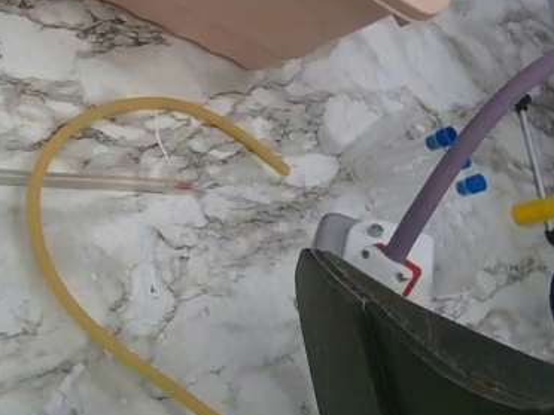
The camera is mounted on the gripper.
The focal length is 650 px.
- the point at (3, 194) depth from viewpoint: 13.1 inches
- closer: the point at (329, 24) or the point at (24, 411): the point at (24, 411)
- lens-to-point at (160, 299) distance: 15.1 inches
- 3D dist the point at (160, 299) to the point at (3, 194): 4.4 inches
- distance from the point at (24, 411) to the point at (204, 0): 10.1 inches
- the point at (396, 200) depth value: 21.5 inches
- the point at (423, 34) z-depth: 25.1 inches
